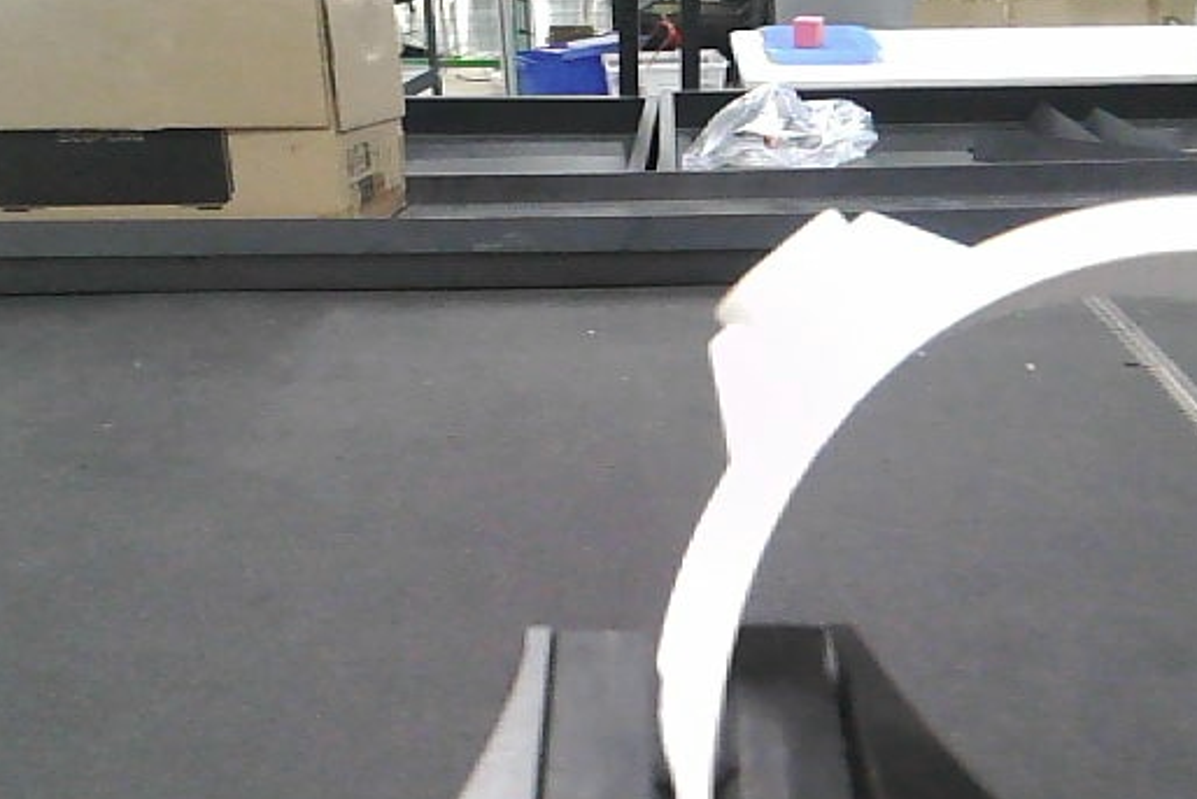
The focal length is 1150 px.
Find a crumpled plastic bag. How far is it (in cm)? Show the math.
Pixel: (781, 124)
Endpoints: (701, 128), (873, 125)
Size in pixels = √((873 − 701)² + (128 − 125)²) = 172 px
Real size ≈ 27.8 cm
Distance from the camera = focal length × real size / size in pixels = 1150 × 27.8 / 172 = 185.9 cm
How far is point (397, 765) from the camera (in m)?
0.589
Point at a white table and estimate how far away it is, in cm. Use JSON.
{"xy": [995, 45], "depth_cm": 251.6}
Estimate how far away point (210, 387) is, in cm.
97.4
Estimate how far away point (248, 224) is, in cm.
112.4
